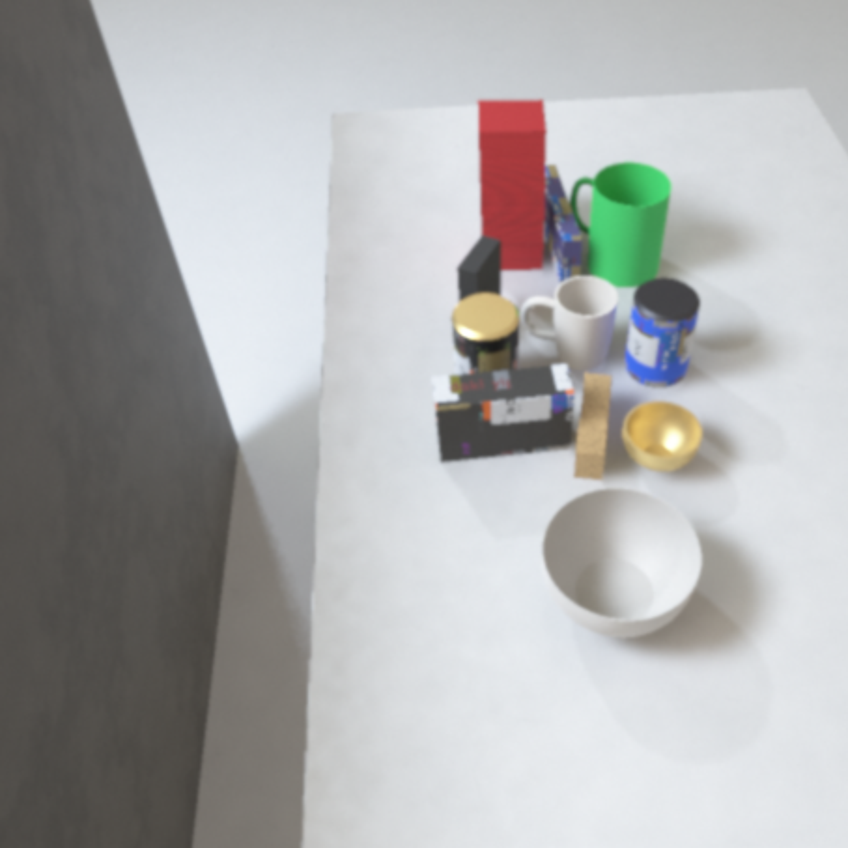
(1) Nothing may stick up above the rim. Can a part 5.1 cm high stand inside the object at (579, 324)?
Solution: yes
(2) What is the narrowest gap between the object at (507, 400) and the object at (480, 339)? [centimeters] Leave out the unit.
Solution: 3.0
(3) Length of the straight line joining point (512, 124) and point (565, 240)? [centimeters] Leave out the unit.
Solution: 15.4
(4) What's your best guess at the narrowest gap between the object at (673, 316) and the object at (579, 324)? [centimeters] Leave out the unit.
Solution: 1.8
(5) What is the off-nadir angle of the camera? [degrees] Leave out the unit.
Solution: 42
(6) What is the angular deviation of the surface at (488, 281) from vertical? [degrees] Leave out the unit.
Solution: 0
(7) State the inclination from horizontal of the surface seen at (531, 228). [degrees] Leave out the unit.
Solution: 90
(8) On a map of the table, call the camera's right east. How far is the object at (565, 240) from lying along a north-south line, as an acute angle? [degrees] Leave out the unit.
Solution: 1
